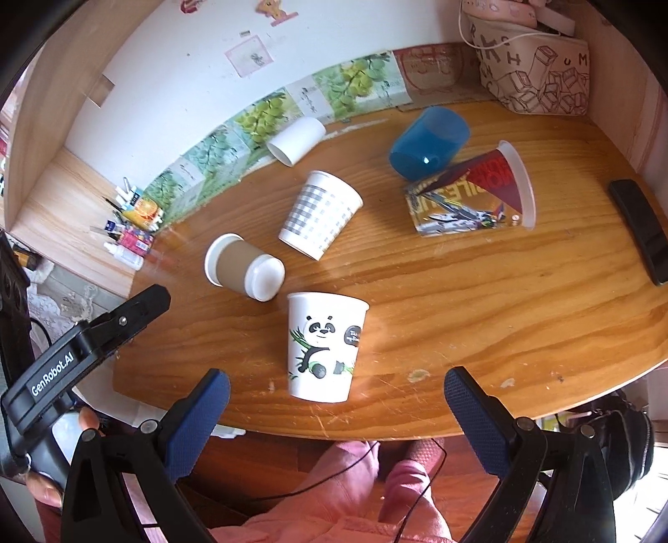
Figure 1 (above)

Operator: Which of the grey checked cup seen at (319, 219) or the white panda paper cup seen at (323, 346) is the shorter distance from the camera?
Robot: the white panda paper cup
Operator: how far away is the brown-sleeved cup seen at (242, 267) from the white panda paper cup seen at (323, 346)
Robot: roughly 0.140 metres
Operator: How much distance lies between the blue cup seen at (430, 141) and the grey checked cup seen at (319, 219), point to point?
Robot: roughly 0.158 metres
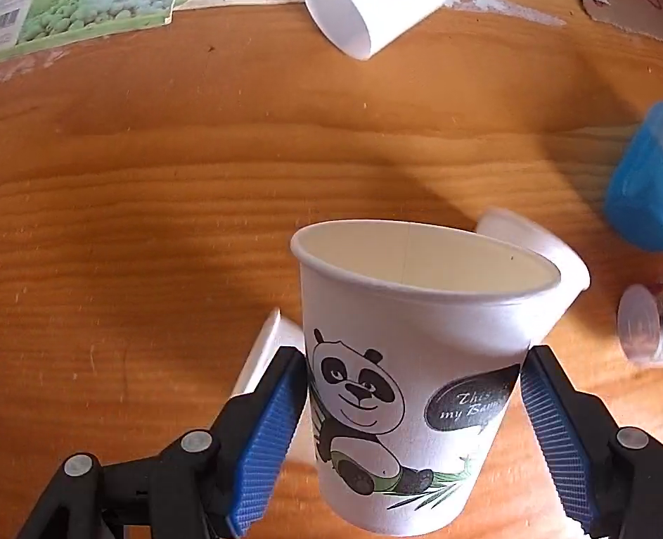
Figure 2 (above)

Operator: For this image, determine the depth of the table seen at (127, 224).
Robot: roughly 0.251 metres
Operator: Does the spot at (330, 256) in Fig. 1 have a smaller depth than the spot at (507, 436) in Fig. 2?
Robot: no
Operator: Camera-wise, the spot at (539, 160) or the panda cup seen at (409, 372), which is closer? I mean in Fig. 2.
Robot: the panda cup seen at (409, 372)
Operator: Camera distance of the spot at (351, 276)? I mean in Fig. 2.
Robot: roughly 0.087 metres
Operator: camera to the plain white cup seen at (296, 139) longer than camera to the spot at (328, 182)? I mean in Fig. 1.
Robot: yes
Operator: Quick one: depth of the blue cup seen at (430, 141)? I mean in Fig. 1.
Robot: roughly 0.242 metres
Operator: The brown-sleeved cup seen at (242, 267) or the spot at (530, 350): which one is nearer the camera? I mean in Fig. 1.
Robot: the spot at (530, 350)
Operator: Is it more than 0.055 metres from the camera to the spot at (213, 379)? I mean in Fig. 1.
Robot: yes
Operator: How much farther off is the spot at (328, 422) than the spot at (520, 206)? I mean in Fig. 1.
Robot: roughly 0.059 metres
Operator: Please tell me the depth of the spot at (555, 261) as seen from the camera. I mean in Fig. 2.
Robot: roughly 0.186 metres
